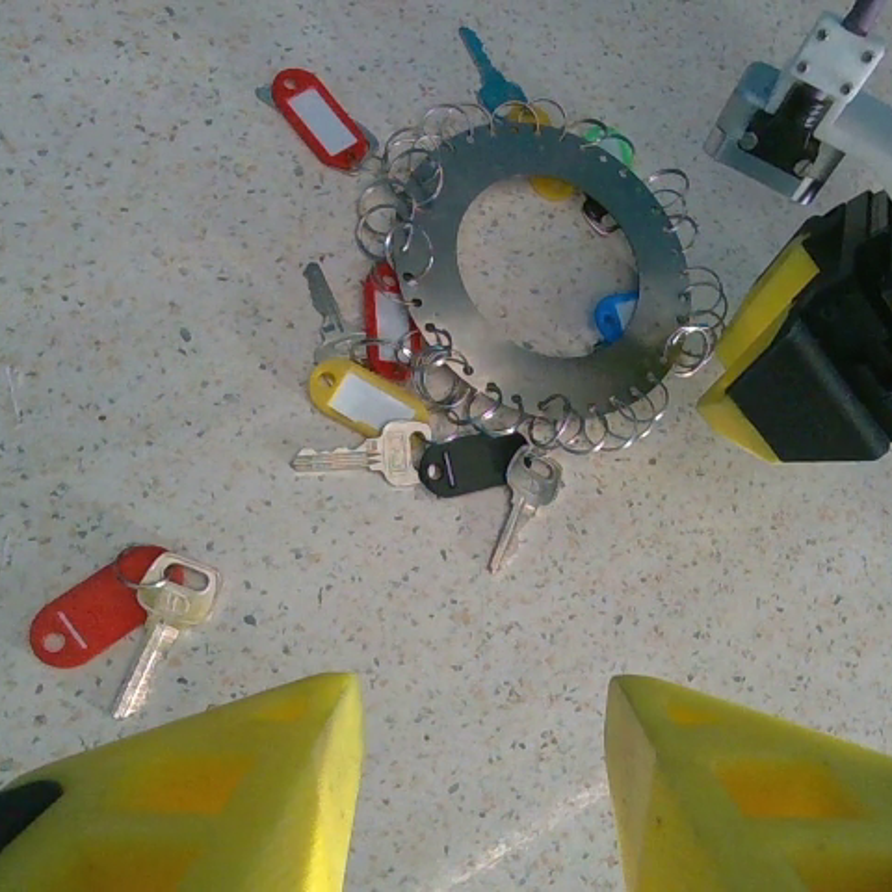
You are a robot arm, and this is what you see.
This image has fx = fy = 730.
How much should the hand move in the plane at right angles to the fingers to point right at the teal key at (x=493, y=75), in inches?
0.1 in to the right, then 2.9 in up
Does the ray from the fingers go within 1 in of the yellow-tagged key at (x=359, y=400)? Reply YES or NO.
NO
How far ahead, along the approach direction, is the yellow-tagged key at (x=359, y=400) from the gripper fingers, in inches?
7.2 in
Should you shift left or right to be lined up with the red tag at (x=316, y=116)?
left
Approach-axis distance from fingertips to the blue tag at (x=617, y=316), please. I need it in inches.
9.6 in
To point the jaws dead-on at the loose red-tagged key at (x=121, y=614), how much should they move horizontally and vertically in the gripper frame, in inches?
4.6 in to the left, then 3.2 in down
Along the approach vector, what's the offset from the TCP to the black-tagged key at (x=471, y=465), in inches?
7.1 in
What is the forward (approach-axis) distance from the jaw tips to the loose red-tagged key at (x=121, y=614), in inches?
4.4 in
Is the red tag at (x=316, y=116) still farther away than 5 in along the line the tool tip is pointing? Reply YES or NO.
YES
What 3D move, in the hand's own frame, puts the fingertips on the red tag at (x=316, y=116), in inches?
2.8 in to the left, then 2.3 in up, then 10.3 in forward
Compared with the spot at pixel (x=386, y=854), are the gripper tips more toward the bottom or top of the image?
top
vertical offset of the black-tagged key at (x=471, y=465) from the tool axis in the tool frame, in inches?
2.5 in down
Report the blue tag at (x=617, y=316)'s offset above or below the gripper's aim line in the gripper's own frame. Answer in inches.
0.9 in down
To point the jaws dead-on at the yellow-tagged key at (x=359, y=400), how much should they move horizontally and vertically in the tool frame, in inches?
1.9 in to the left, then 1.5 in down
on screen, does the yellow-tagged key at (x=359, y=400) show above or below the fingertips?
above
